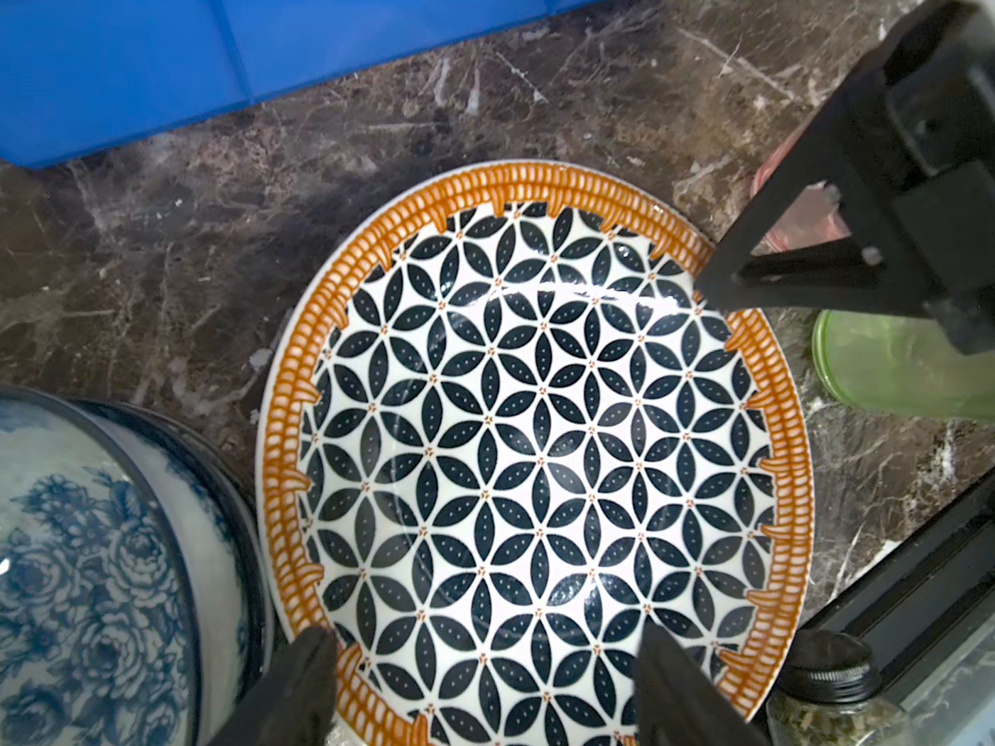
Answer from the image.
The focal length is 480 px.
Sliding the black-white geometric plate at <536, 460> over to the blue-white floral bowl at <12, 586> would move it in the image in this vertical direction: down.
In the photo, the blue-white floral bowl at <12, 586> appears, relative to the black-white geometric plate at <536, 460>, more to the left.
